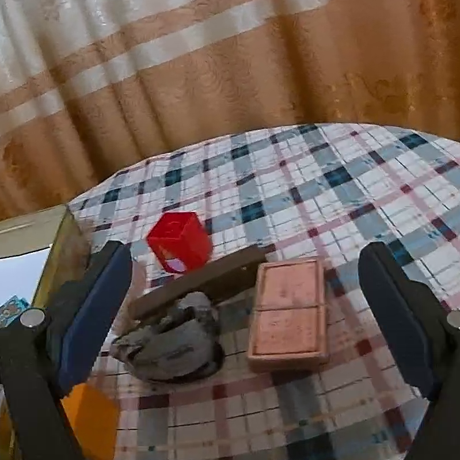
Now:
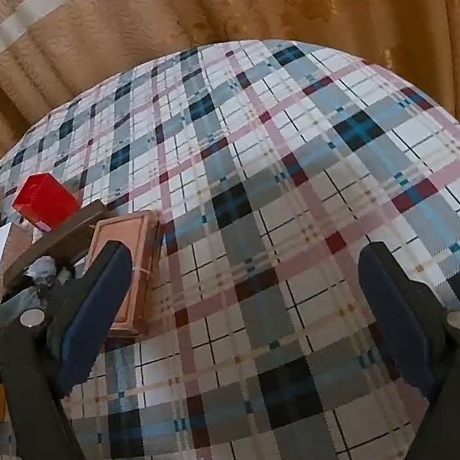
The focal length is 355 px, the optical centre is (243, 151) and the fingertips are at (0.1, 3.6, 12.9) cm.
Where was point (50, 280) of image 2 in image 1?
[211, 314]
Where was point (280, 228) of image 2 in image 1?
[443, 272]
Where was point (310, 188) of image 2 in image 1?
out of view
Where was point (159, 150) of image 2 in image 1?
[299, 209]
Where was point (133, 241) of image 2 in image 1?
[310, 282]
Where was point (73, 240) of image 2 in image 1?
[225, 279]
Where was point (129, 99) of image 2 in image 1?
[250, 160]
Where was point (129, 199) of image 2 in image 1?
[276, 249]
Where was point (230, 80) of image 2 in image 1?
[362, 156]
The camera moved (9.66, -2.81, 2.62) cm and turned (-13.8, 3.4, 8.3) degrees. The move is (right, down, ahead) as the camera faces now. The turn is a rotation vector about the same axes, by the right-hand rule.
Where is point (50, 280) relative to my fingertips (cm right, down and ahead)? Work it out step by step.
Match in image 1: (211, 314)
Lens distortion: too large to triangulate
Depth ≈ 18.3 cm
Right of the camera ≈ -11.8 cm
Down from the camera ≈ 7.9 cm
From the fingertips = (right, down, depth) - fingertips = (-11.8, 7.9, 18.3) - (0.1, 3.6, 12.9) = (-11.9, 4.3, 5.4) cm
Between the fingers? no
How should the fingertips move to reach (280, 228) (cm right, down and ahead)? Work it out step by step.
Match in image 1: (443, 272)
Lens distortion: too large to triangulate
Depth ≈ 17.0 cm
Right of the camera = (x - centre x) × depth / focal length = (280 - 243) × 17.0 / 355 = 1.8 cm
Down from the camera = (y - centre y) × depth / focal length = (228 - 151) × 17.0 / 355 = 3.7 cm
From the fingertips = (right, down, depth) - fingertips = (1.8, 3.7, 17.0) - (0.1, 3.6, 12.9) = (1.7, 0.1, 4.1) cm
Between the fingers? no
